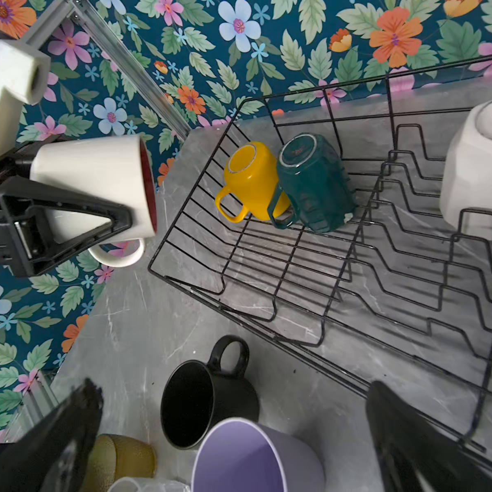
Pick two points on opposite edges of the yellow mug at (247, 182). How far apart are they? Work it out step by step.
Actual span ≈ 12.8 cm
Opposite edges: (240, 222), (256, 142)
Span in pixels = √((256 - 240)² + (222 - 142)²) = 82 px
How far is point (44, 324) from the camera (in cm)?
68.6
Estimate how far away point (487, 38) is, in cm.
37.4
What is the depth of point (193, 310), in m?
0.49
